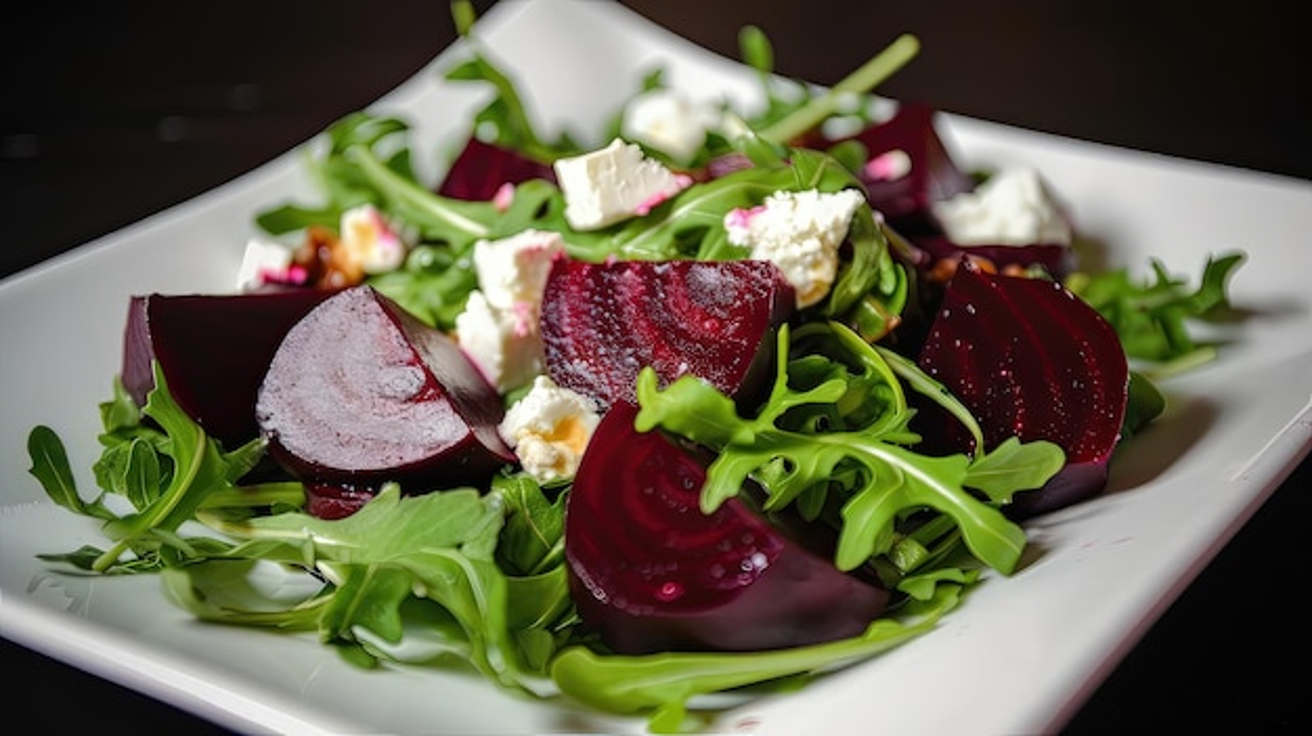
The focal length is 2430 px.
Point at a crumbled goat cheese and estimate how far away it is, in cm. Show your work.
Position in the image: (508, 307)
Endpoints: (495, 386), (525, 231)
Size in the image = sqrt((525 - 495)^2 + (386 - 231)^2) = 158 px
Real size: about 3.0 cm
Distance from the camera = focal length * real size / size in the image = 2430 * 3.0 / 158 = 46.1 cm
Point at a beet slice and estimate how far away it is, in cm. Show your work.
Position in the image: (692, 558)
Endpoints: (571, 495), (856, 634)
Size in the image = sqrt((856 - 571)^2 + (634 - 495)^2) = 317 px
Real size: about 5.2 cm
Distance from the camera = focal length * real size / size in the image = 2430 * 5.2 / 317 = 39.9 cm
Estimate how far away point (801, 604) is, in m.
0.400
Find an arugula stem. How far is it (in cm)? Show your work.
Position in the image: (845, 89)
Endpoints: (768, 139), (919, 40)
Size in the image = sqrt((919 - 768)^2 + (139 - 40)^2) = 181 px
Real size: about 4.2 cm
Distance from the camera = focal length * real size / size in the image = 2430 * 4.2 / 181 = 56.4 cm
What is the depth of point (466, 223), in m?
0.514
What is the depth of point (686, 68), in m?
0.658
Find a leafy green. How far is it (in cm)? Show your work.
Position in the image: (849, 453)
Endpoints: (640, 395), (1042, 483)
Size in the image = sqrt((1042 - 640)^2 + (483 - 395)^2) = 412 px
Real size: about 7.0 cm
Distance from the camera = focal length * real size / size in the image = 2430 * 7.0 / 412 = 41.3 cm
